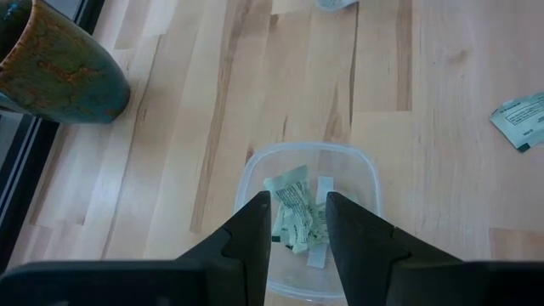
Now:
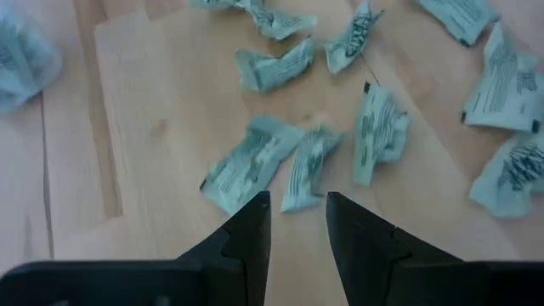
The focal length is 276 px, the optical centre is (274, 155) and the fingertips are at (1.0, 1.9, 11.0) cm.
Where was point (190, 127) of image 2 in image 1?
[491, 62]
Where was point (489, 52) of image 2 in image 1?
out of view
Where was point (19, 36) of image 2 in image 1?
out of view
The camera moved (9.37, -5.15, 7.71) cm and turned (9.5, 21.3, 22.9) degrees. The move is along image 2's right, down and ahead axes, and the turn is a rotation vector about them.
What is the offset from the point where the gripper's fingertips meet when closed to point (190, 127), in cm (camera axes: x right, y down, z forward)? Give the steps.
In image 1: (491, 62)
Lens distortion: small
Without the rotation = (491, 62) rotated by (-9.5, -21.3, -22.9) degrees = (321, 78)
Parallax in x = 321 − 190 = 131 px
Pixels from centre = 321 − 274 = 47 px
Depth = (focal length × move right − pixels from centre × move ahead) ÷ parallax = (276 × 9.37 − 47 × 7.71) ÷ 131 = (2586.12 − 362.37) ÷ 131 = 2223.75 ÷ 131 = 17.0 cm
Right of the camera = (x − centre x) × depth ÷ focal length = (190 − 274) × 17.0 ÷ 276 = -5.2 cm
Down from the camera = (y − centre y) × depth ÷ focal length = (127 − 155) × 17.0 ÷ 276 = -1.7 cm
From the fingertips = (right, down, depth) − fingertips = (-5.2, -1.7, 17.0) − (1.0, 1.9, 11.0) = (-6.2, -3.6, 6.0) cm
Is that point where the fingertips would close? no
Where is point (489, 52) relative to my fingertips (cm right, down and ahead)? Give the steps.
In image 1: out of view, so can't triangulate
Estimated depth ≈ 15.0 cm
Right of the camera ≈ 11.8 cm
Down from the camera ≈ -5.7 cm
From the fingertips = (right, down, depth) − fingertips = (11.8, -5.7, 15.0) − (1.0, 1.9, 11.0) = (10.8, -7.6, 4.0) cm
Is that point where the fingertips would close? no
